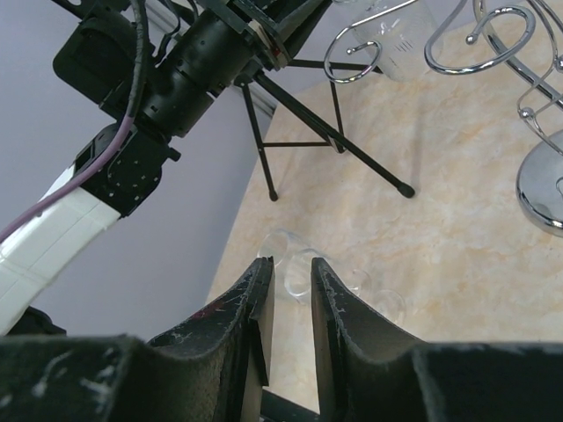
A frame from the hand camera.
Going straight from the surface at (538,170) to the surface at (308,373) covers 17.0 in.
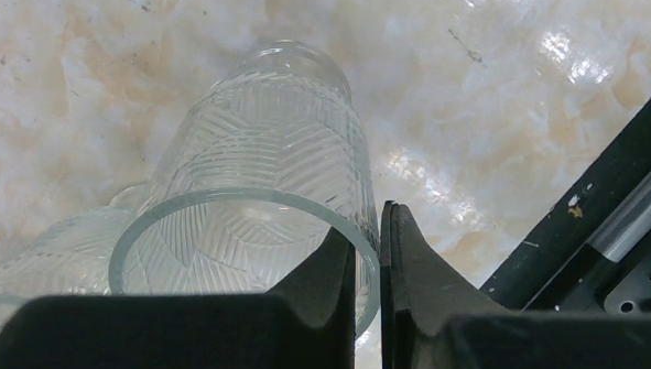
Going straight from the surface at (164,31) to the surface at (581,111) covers 8.1 in.
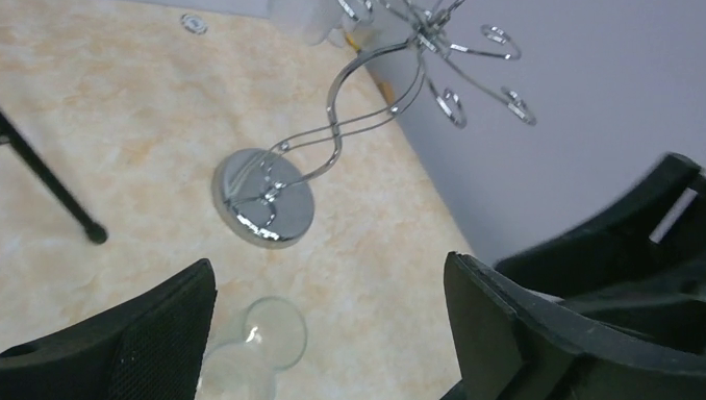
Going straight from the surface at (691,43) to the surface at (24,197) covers 34.1 in.
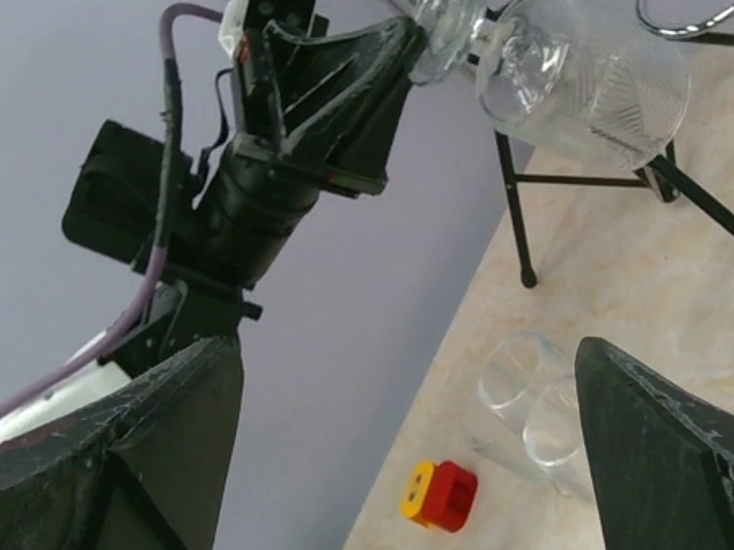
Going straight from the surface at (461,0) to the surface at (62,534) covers 9.6 in.
